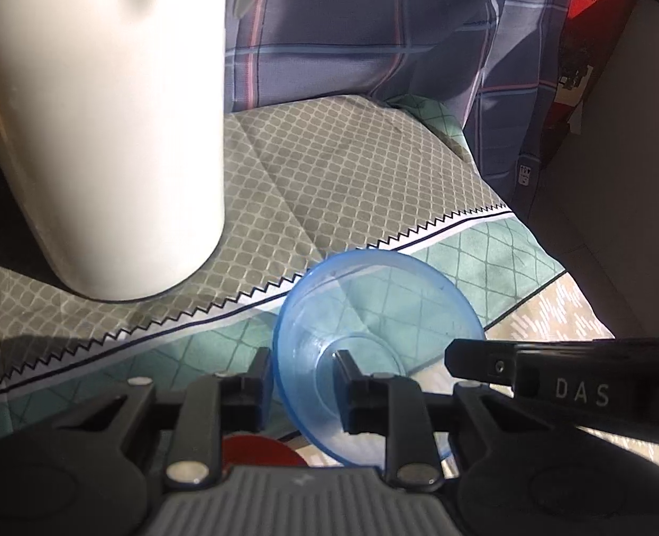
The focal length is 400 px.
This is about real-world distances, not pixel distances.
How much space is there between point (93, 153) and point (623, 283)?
1387 millimetres

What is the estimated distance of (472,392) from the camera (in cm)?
9.4

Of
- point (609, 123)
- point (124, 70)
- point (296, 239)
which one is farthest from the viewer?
point (609, 123)

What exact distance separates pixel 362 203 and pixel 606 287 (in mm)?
1176

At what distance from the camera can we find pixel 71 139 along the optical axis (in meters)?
0.14

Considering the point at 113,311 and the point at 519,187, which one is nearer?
the point at 113,311

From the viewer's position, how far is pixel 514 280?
0.30 metres

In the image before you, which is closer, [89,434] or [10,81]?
[89,434]

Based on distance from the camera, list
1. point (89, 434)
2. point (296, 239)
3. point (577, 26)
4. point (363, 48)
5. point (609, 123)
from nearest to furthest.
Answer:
point (89, 434), point (296, 239), point (363, 48), point (577, 26), point (609, 123)

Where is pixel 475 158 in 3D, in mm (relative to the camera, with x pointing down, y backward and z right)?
(-207, -698, 282)

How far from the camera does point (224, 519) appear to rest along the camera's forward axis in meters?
0.05

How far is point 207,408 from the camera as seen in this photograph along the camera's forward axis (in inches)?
3.24

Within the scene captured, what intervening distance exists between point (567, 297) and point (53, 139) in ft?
1.31

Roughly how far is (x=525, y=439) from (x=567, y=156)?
1312mm

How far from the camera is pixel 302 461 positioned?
0.17 metres

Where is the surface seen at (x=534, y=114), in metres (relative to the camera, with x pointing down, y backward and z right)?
(-0.310, -0.683, 0.425)

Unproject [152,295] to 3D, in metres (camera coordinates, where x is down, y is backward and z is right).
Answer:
(0.018, -0.238, -0.115)

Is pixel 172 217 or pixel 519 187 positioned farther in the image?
pixel 519 187

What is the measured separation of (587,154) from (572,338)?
1026 millimetres

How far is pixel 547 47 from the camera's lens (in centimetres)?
59.1

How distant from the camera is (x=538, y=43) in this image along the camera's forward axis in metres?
0.58

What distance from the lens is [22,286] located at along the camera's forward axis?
8.47 inches

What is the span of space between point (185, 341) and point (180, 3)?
184mm
